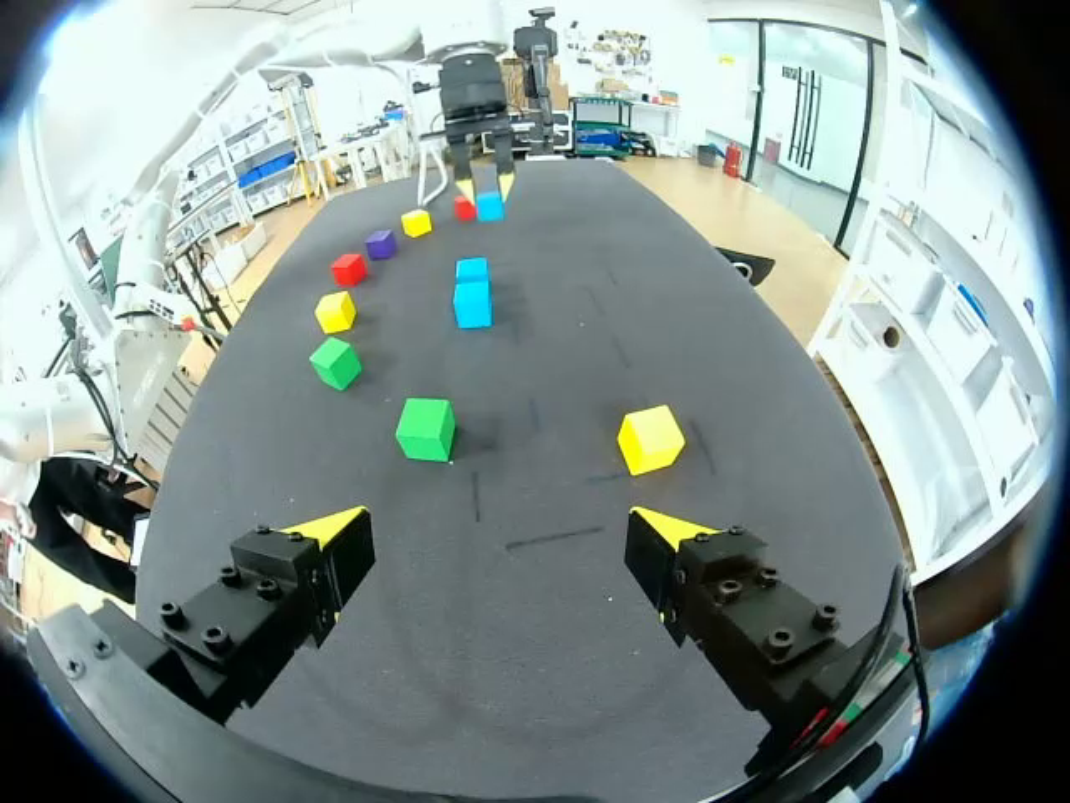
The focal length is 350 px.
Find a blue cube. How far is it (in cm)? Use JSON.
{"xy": [473, 310], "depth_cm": 30.6}
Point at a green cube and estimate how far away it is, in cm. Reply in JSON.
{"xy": [425, 427], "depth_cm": 21.5}
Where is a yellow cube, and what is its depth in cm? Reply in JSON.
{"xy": [647, 439], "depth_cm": 19.9}
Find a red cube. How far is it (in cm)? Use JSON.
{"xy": [351, 271], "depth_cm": 38.0}
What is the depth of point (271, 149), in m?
2.912
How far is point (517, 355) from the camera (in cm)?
29.3
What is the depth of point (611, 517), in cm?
19.9
